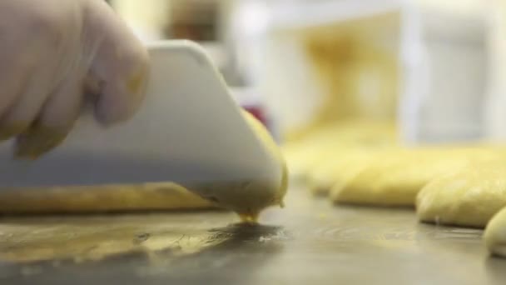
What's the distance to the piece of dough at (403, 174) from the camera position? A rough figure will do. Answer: 890 millimeters
